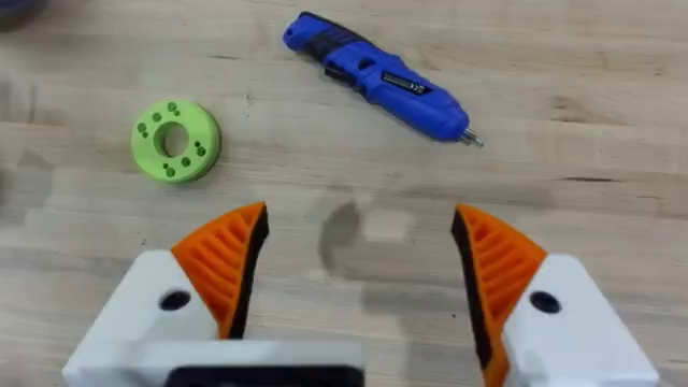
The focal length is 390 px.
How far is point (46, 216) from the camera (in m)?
0.427
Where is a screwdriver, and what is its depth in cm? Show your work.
Location: (375, 79)
Opposite edges: (373, 104), (400, 58)
Apparent span = √((400 − 373)² + (104 − 58)²) = 53 px
Physical span ≈ 5.1 cm
Depth = focal length × physical span ÷ apparent span = 390 × 5.1 ÷ 53 = 37.5 cm
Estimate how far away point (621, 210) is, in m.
0.401
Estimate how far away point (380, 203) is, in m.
0.413
